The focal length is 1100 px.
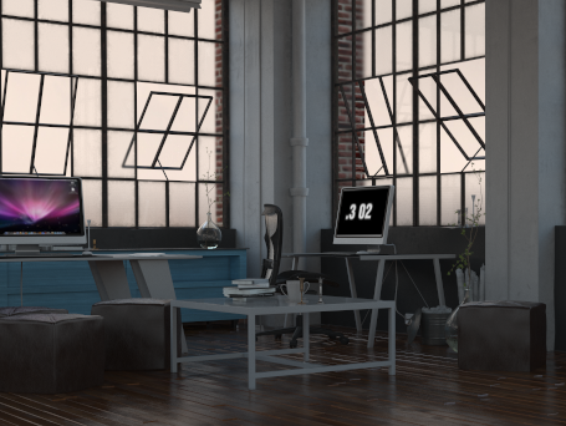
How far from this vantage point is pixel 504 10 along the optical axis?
8.05 metres

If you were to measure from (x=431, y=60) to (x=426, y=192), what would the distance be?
3.65ft

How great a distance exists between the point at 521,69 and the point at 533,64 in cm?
12

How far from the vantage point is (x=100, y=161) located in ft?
33.4

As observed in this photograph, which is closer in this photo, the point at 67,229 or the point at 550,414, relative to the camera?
the point at 550,414

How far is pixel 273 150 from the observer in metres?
10.2

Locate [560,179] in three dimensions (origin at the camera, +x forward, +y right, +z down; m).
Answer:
(7.85, 2.01, -0.24)

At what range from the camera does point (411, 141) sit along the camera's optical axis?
374 inches

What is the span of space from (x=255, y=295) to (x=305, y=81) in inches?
154

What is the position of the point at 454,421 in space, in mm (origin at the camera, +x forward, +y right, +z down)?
(4906, 773, 942)

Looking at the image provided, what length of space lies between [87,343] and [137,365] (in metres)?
0.82

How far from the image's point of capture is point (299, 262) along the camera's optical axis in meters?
10.1

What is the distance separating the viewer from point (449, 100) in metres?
8.84

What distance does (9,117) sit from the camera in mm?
9753

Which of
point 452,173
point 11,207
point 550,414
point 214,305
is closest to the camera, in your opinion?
point 550,414

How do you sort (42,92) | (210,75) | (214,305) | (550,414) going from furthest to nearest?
(210,75), (42,92), (214,305), (550,414)

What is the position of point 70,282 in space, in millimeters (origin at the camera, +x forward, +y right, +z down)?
(9238, -1721, 568)

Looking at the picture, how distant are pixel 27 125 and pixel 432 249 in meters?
3.66

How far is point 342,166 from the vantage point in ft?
34.0

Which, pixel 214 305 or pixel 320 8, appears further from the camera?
pixel 320 8

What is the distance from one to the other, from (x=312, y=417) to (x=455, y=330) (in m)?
2.58

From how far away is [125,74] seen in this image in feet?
33.9

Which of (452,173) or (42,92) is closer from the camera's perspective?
(452,173)
